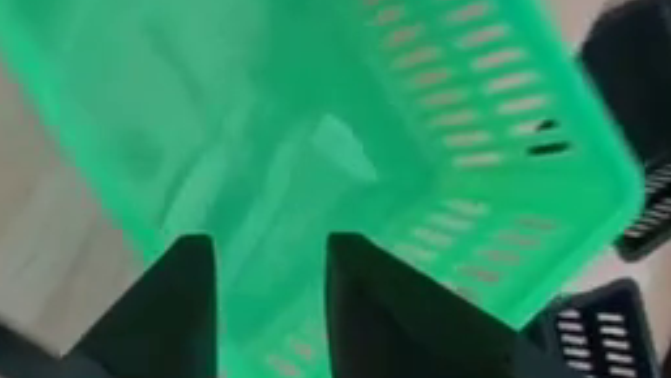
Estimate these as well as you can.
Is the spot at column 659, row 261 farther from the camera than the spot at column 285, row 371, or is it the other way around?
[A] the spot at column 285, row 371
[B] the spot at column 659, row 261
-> B
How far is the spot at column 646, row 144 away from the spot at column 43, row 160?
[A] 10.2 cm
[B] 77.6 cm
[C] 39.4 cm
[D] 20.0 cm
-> C
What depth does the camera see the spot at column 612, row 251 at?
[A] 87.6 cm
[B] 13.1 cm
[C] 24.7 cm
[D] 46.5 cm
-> D
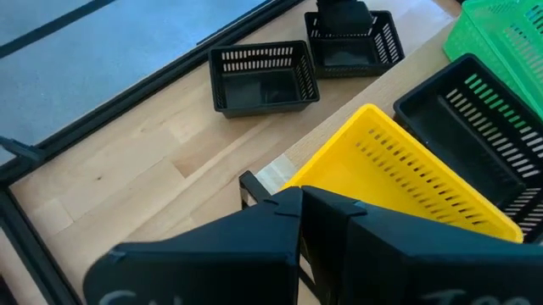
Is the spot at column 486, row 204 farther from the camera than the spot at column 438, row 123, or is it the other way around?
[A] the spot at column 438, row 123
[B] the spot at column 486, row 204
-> A
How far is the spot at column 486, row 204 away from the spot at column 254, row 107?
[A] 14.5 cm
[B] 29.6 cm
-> B
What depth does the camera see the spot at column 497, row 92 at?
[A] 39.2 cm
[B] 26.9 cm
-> B
